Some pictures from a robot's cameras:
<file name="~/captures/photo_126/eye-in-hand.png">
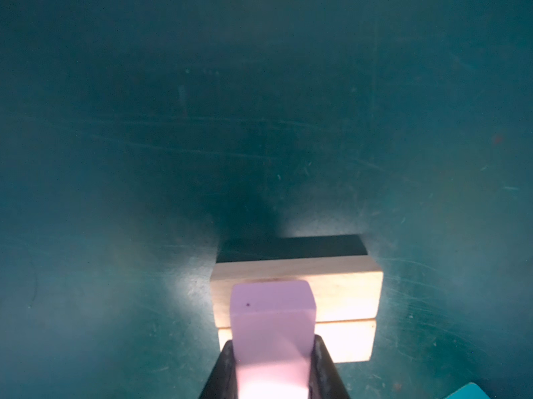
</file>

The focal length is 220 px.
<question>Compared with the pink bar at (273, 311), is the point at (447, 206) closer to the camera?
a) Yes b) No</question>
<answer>b</answer>
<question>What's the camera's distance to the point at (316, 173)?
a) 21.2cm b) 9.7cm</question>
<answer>b</answer>
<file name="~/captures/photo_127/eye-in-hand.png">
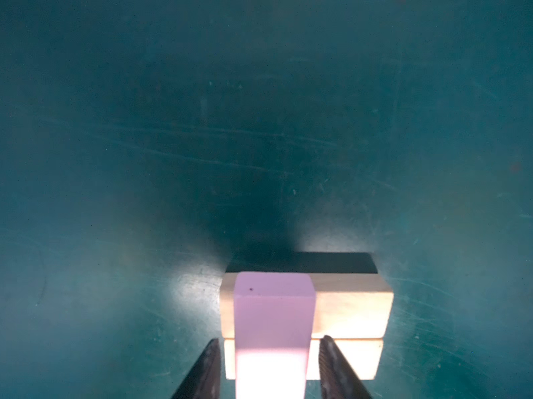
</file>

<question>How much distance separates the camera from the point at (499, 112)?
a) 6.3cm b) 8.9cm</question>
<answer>b</answer>
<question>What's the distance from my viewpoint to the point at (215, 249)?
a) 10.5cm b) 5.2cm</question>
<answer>a</answer>
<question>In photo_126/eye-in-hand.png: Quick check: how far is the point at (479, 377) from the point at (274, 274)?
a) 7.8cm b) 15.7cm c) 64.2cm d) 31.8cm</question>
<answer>b</answer>
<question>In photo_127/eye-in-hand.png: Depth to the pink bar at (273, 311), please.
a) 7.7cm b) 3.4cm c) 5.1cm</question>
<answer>a</answer>
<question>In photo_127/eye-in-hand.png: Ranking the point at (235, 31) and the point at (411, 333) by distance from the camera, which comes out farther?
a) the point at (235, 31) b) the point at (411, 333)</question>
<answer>b</answer>
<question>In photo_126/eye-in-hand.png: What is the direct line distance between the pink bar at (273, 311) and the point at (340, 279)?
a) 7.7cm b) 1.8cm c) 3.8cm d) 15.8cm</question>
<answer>c</answer>
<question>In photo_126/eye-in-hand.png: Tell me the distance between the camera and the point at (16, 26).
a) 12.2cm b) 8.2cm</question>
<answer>b</answer>
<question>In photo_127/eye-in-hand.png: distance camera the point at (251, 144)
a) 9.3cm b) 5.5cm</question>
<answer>a</answer>
